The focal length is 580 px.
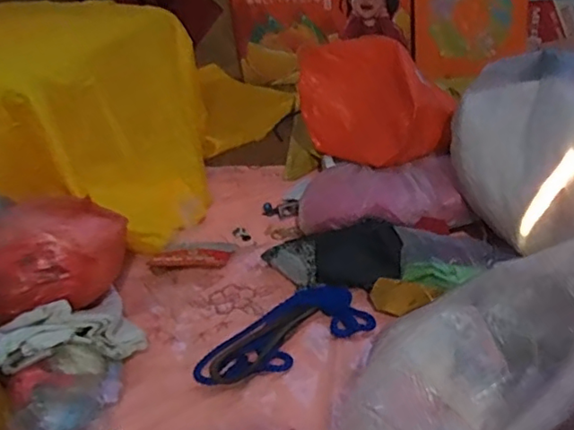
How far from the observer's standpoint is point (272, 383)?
0.700 m

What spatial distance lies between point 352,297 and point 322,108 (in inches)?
16.07

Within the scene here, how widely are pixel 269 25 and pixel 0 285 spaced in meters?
1.026

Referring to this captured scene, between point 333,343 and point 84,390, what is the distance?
283 mm

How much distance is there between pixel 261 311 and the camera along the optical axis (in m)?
0.809

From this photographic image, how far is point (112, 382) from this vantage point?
709 mm

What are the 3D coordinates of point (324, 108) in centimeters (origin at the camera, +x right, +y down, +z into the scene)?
(7.1, -19.2, 106.4)

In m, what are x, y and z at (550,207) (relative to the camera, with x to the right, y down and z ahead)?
(0.347, -0.010, 0.726)

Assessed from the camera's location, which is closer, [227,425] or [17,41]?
[227,425]

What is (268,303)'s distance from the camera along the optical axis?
82.1cm

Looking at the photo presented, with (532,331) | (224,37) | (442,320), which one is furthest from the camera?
(224,37)

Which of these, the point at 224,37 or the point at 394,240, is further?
the point at 224,37

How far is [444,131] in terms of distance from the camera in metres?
0.905

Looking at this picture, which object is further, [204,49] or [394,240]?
[204,49]

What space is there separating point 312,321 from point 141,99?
0.487 meters

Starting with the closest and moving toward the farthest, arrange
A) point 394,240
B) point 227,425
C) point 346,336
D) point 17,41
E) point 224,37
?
point 227,425 < point 346,336 < point 394,240 < point 17,41 < point 224,37

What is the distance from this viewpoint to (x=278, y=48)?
1533mm

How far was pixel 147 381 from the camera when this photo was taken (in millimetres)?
723

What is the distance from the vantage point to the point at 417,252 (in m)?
0.794

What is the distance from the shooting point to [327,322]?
0.762 m

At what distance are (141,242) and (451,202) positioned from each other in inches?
18.41

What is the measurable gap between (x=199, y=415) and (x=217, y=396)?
0.030 metres

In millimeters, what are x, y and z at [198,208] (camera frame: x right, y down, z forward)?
(-141, -11, 1007)
